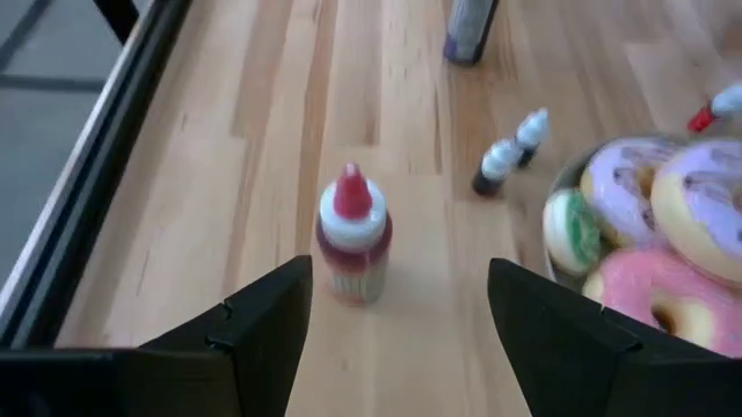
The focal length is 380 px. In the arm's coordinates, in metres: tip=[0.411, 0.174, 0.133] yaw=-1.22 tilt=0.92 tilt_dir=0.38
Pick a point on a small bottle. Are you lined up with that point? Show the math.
Small bottle: pixel (354, 220)
Where the gripper would land if it went straight down: (401, 362)
Gap right in the picture ≈ -0.019 m
Gap up in the picture ≈ 0.033 m
Picture right, in the arm's axes = (cos(yaw), sin(yaw)) = (cos(-1.22), sin(-1.22)) = (0.344, -0.939)
Picture up, in the arm's axes = (-sin(yaw), cos(yaw)) = (0.939, 0.344)
Move = gap right · picture right + gap up · picture up = -0.019 · (0.344, -0.939) + 0.033 · (0.939, 0.344) = (0.024, 0.029) m
Target = tip + move = (0.411, 0.174) + (0.024, 0.029) = (0.435, 0.203) m
Distance to move = √(0.024² + 0.029²) = 0.038 m
Lined up (within 0.02 m)? 0.038 ≥ 0.02, so no
